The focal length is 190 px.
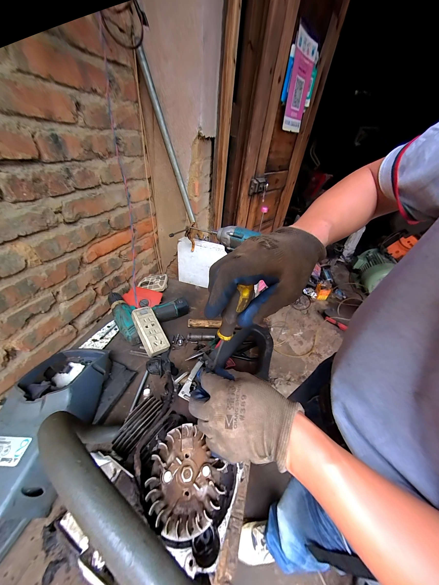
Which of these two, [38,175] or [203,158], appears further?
[203,158]

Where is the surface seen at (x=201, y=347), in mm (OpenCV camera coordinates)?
(-46, 144, 485)

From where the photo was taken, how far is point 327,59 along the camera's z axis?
65.7cm

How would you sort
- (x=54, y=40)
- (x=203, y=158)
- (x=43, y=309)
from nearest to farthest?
(x=54, y=40) → (x=43, y=309) → (x=203, y=158)

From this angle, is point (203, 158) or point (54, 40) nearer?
point (54, 40)

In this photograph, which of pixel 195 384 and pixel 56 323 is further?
pixel 56 323

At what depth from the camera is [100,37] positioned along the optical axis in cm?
26.3

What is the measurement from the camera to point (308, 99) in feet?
2.28

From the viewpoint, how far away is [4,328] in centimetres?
39.3

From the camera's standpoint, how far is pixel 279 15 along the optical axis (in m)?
0.45

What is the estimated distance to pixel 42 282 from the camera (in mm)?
439

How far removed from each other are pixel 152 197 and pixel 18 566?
83.2 centimetres

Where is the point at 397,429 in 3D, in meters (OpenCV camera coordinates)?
(0.207, 0.159, 0.217)

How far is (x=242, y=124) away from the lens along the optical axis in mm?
630

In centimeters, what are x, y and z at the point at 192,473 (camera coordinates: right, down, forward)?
(-3.2, 21.0, 21.7)

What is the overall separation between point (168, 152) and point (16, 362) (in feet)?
2.20

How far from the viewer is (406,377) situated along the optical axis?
0.22m

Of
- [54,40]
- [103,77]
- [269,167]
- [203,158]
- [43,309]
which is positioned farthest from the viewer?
[269,167]

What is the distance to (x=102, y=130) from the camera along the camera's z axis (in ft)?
1.38

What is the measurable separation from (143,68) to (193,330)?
22.78 inches

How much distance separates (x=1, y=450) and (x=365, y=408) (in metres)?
0.49

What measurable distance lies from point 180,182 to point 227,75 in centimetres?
30.7

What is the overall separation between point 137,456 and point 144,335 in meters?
0.26
